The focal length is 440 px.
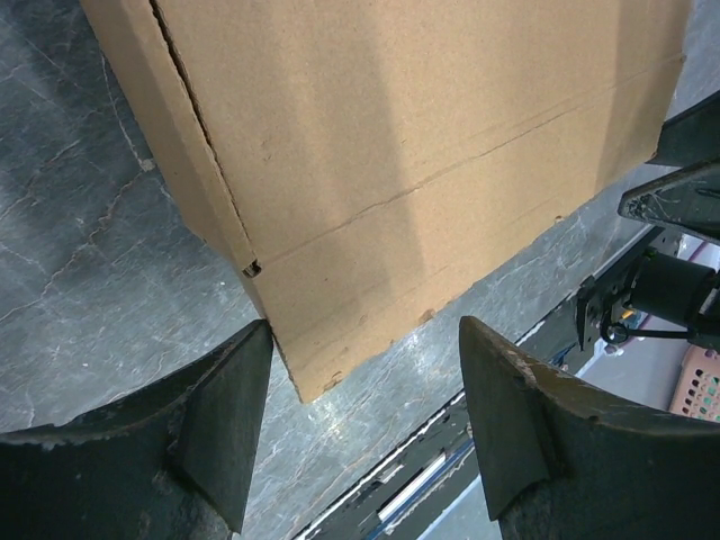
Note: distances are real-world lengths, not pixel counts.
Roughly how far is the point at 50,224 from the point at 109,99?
0.045m

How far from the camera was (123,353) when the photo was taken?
6.67 inches

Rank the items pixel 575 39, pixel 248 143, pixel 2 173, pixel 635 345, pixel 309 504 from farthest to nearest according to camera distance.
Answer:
pixel 635 345
pixel 309 504
pixel 575 39
pixel 2 173
pixel 248 143

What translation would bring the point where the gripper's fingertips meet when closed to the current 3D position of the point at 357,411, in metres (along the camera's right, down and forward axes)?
(-0.004, 0.067, 0.119)

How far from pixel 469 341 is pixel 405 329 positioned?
0.048 meters

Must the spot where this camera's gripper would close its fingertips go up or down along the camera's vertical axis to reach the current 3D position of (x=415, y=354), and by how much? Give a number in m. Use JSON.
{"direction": "down", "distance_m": 0.036}

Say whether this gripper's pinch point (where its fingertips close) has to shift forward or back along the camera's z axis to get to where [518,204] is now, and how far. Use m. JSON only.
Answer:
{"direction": "forward", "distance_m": 0.040}

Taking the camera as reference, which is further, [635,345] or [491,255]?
[635,345]

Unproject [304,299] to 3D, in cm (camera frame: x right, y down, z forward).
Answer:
(-2.0, 1.0, 13.7)

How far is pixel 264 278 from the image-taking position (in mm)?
126

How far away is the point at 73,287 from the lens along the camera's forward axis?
0.151m

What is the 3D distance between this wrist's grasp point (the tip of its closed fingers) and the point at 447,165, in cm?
6.3

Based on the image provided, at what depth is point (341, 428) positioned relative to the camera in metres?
0.264

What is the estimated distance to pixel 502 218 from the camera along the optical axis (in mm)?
186

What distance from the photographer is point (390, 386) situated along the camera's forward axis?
28.0cm

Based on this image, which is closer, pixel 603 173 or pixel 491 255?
pixel 491 255

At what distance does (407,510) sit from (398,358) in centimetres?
14.8

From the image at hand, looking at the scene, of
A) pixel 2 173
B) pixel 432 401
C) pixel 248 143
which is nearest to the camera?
pixel 248 143

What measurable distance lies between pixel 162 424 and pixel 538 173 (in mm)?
174

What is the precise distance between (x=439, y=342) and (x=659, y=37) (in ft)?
0.677

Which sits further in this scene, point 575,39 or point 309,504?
point 309,504

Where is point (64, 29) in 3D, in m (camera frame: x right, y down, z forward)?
(-0.089, -0.070, 0.127)

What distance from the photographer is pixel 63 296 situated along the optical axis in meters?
0.150

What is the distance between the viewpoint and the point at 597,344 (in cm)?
47.1

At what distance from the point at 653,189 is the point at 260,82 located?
0.203m

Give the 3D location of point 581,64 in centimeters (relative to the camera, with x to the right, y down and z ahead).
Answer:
(9.0, -8.6, 18.2)

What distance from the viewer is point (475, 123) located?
15.6 centimetres
